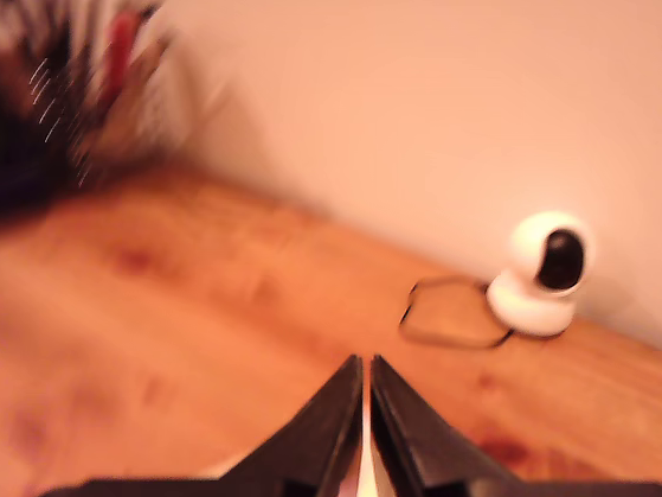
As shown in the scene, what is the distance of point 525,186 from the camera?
53.2 centimetres

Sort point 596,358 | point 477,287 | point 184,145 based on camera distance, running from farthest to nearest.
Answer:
point 184,145 > point 477,287 > point 596,358

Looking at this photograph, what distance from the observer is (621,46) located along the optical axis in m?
0.431

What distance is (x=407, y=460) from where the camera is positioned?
8.3cm

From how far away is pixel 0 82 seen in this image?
26.11 inches

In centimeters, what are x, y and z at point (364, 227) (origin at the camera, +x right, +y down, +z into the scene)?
(4.2, -2.7, 67.6)

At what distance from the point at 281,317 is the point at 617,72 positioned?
36.5cm

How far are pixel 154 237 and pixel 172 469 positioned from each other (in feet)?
1.035

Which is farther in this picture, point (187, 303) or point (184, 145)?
point (184, 145)

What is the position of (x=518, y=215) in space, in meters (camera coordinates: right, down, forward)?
(0.193, -0.034, 0.550)

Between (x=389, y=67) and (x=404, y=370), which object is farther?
(x=389, y=67)

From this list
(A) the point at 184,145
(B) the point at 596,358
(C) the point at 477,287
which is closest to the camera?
(B) the point at 596,358

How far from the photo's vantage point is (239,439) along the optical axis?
402mm

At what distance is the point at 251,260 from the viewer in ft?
1.971

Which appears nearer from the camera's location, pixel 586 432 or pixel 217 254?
pixel 586 432

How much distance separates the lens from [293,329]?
508mm

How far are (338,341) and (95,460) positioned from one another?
0.214 metres

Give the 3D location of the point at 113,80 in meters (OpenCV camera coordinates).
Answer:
(-0.273, -0.212, 0.699)

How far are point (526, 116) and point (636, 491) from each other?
49.4 centimetres

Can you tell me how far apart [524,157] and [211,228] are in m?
0.364

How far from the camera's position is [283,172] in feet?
2.349

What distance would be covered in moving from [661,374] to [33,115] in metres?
0.751

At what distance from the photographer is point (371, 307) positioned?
54.1 cm
